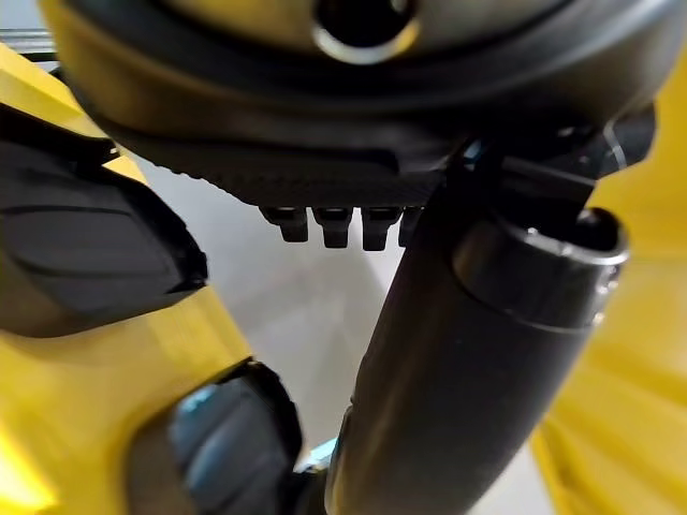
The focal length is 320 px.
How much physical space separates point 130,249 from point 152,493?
61mm

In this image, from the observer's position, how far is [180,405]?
0.281ft

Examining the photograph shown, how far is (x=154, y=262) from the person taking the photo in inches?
3.72

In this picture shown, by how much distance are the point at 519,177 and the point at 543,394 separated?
36mm

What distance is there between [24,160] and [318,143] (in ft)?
0.365

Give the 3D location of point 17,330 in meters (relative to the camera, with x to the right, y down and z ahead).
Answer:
(-0.078, 0.014, 0.073)

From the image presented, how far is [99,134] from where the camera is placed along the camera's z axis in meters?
0.177

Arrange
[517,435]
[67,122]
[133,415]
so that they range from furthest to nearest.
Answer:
[67,122] → [133,415] → [517,435]

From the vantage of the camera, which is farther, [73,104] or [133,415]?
[73,104]

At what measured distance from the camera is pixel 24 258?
0.066m

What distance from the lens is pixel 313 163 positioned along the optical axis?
61 mm

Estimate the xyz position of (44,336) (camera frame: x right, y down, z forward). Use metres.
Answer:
(-0.072, 0.015, 0.074)

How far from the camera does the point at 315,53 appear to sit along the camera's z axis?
4.6 cm

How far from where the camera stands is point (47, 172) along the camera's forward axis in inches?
4.24

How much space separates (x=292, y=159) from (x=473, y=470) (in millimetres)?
70

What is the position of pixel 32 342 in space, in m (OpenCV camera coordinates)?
(-0.074, 0.016, 0.073)

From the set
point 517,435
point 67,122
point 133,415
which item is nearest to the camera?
point 517,435

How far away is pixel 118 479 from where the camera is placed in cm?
7.6

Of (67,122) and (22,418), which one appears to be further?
(67,122)

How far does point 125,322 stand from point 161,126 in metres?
0.067

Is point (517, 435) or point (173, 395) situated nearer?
point (517, 435)

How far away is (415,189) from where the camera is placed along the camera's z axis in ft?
0.226
